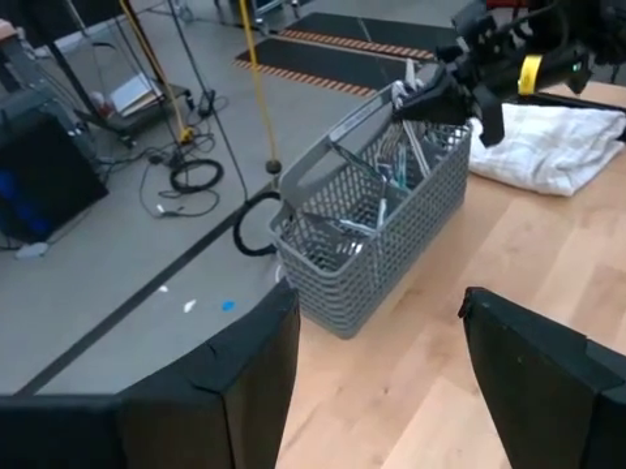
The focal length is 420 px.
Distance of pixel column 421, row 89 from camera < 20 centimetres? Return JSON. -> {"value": false}
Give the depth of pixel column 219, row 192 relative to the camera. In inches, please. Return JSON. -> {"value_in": 86.2}
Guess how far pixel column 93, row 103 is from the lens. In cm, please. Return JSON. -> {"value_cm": 266.1}
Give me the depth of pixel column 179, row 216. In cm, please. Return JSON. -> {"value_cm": 211.0}
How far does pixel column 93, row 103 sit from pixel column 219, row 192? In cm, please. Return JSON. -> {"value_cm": 114.1}
